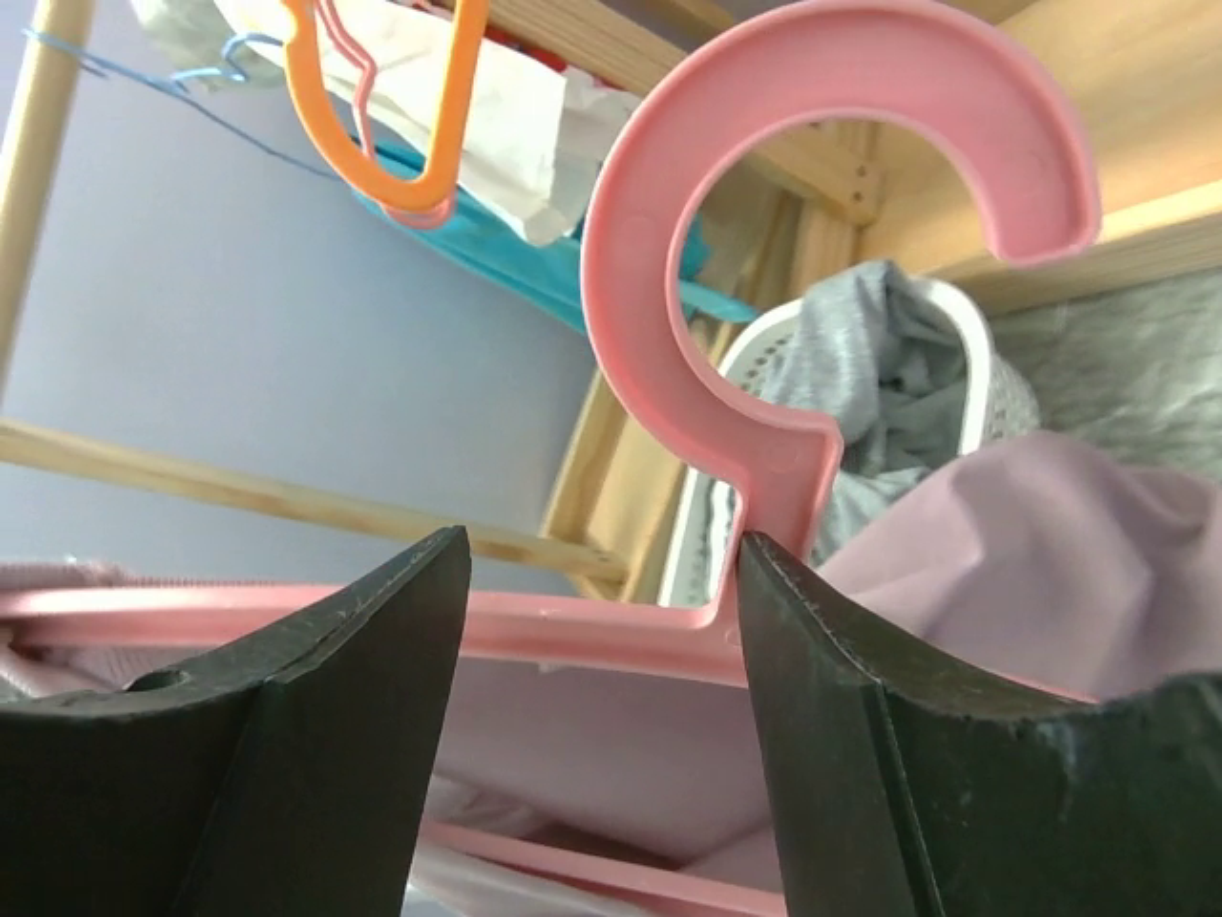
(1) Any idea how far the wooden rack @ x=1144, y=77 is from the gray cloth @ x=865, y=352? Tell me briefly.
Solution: roughly 0.226 m
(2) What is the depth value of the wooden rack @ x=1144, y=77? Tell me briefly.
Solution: 0.415 m or so.
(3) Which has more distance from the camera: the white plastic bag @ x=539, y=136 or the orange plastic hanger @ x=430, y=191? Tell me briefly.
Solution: I think the white plastic bag.
